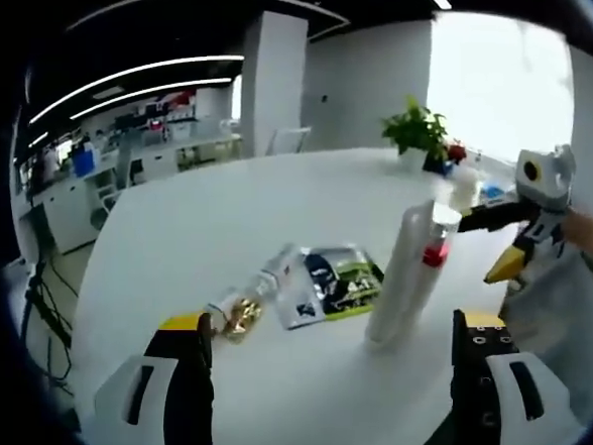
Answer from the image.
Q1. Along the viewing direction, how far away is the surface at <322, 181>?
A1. approximately 0.749 metres

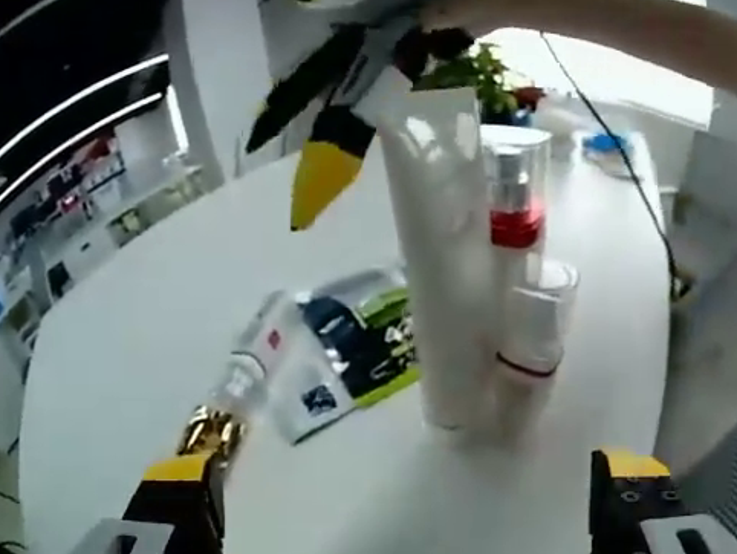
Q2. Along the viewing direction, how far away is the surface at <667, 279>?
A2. approximately 0.248 metres

